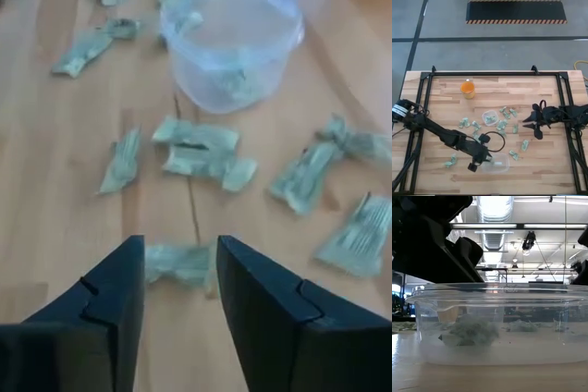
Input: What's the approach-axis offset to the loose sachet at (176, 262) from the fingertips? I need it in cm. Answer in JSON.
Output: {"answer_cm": 7.5}
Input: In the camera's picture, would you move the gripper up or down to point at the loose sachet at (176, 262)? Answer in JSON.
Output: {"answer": "down"}
